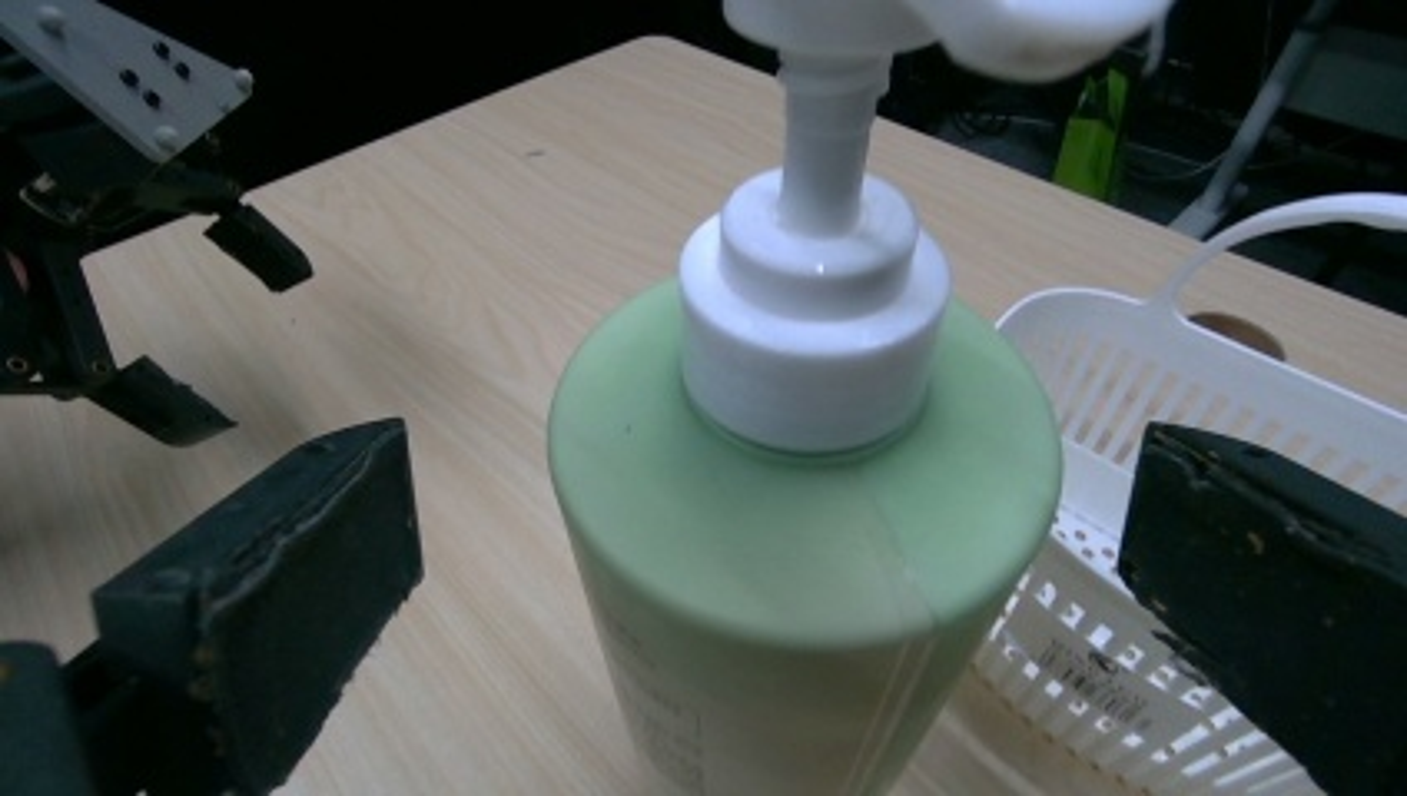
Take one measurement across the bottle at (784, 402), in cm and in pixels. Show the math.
Real size ≈ 7.7 cm
Edge pixels: (552, 472), (1000, 338)
Size in the image = √((1000 − 552)² + (472 − 338)²) = 468 px
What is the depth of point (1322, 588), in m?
0.064
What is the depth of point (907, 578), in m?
0.094
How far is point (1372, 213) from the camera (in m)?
0.190
